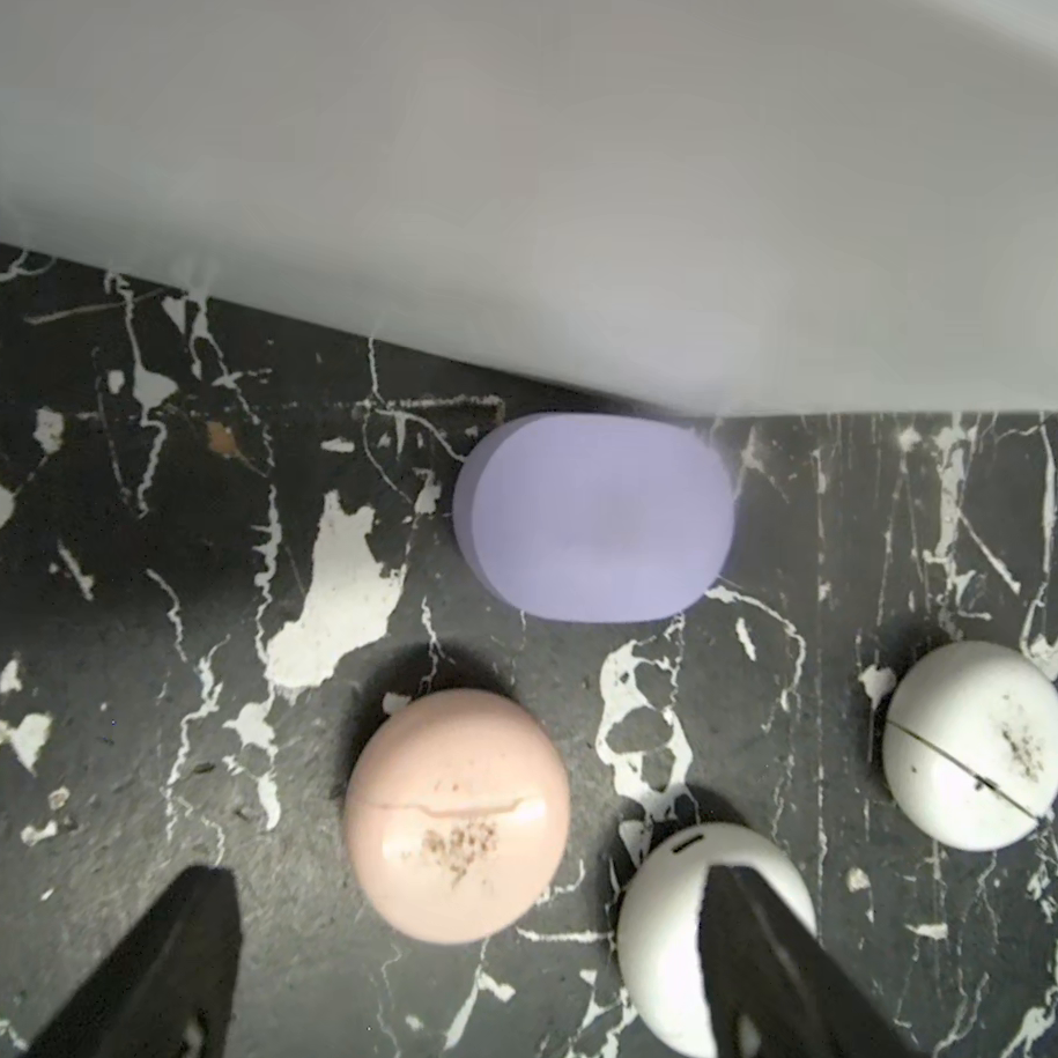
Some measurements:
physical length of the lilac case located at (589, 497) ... 6 centimeters.
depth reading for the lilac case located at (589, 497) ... 16 centimeters.
